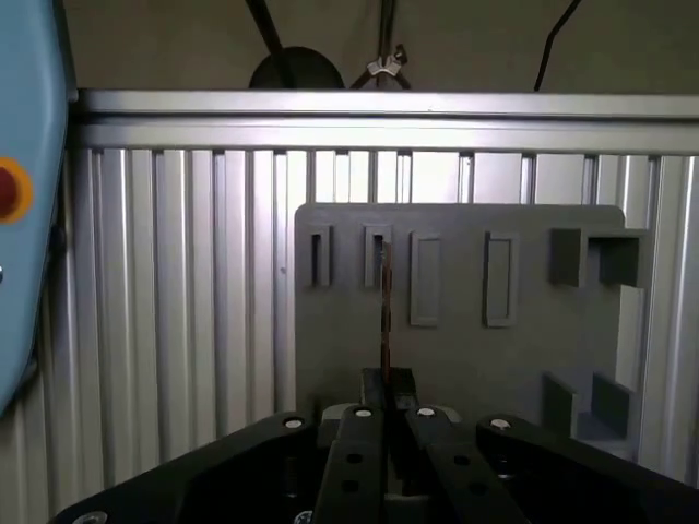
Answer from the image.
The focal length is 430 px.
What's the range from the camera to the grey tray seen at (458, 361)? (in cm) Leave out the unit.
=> 27.6
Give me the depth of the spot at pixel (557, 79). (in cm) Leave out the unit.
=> 109.4
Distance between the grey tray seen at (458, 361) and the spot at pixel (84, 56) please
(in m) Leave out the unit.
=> 1.306
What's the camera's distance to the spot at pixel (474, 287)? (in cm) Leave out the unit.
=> 27.1
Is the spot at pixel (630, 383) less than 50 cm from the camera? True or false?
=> true
